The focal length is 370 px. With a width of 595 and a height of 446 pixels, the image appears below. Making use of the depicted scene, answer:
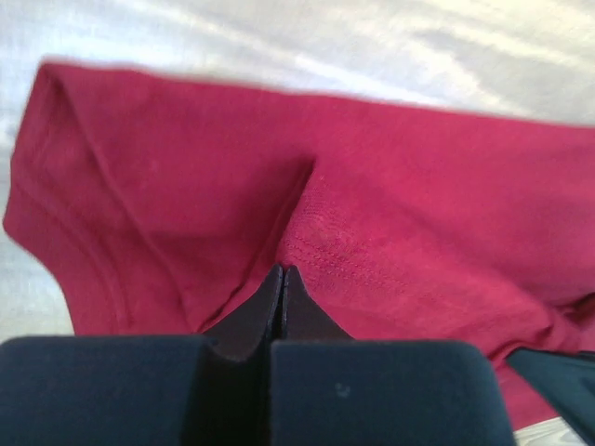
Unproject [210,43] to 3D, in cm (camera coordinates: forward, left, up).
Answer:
(15.2, 3.8, 7.8)

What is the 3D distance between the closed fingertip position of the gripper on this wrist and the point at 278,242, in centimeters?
3.7

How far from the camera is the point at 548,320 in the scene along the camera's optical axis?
223mm

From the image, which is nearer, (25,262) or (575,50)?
(25,262)

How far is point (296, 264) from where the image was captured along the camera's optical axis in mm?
182

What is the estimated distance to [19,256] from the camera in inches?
5.92

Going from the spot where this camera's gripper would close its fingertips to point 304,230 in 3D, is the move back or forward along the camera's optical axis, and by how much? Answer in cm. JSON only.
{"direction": "forward", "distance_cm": 3.0}

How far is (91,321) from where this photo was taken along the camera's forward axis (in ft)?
0.541

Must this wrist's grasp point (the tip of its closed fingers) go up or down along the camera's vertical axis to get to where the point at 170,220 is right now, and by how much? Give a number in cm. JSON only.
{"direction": "up", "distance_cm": 2.2}

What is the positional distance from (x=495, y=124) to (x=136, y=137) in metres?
0.192

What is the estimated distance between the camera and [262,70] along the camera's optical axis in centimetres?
16.2

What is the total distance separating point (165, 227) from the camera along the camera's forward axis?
16.5cm

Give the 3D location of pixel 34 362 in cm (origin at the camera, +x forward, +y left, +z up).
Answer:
(3.2, 2.4, -1.2)

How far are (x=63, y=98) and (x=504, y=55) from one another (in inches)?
8.65

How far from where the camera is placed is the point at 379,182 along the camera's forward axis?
0.635 feet

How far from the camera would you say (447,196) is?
21.1 cm

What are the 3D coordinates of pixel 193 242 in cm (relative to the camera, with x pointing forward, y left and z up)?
(17.4, 5.1, -0.7)

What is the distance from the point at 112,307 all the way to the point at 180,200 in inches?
2.30

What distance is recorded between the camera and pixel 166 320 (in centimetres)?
17.6

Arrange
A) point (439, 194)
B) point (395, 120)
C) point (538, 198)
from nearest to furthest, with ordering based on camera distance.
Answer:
point (395, 120), point (439, 194), point (538, 198)

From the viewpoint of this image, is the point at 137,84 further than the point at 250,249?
No

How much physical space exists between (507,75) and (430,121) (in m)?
0.057

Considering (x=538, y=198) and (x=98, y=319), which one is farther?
(x=538, y=198)

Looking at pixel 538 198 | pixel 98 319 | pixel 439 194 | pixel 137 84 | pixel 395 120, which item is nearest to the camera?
pixel 137 84

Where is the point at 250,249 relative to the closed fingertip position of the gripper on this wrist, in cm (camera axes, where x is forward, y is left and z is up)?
(3.5, 1.9, 0.8)

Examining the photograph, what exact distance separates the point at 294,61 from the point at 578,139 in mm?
197
